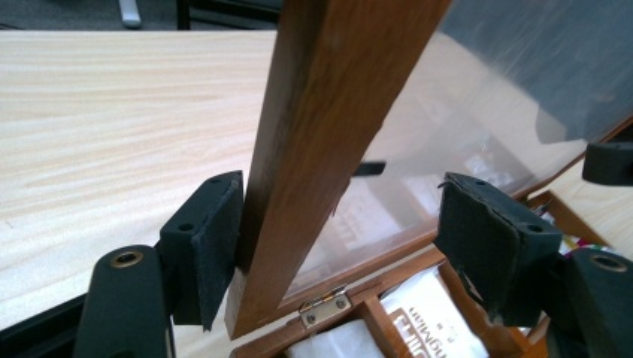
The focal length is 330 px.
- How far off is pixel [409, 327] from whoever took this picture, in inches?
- Approximately 6.4 inches.
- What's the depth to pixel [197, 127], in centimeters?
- Pixel [197, 127] sits about 26.1 centimeters away.
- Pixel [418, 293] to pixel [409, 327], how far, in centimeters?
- They're about 2.0 centimeters apart.
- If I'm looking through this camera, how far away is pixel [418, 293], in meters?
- Close to 0.176 meters.
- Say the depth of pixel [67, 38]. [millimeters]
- It's about 288 millimeters away.
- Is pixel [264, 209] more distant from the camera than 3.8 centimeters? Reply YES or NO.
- YES
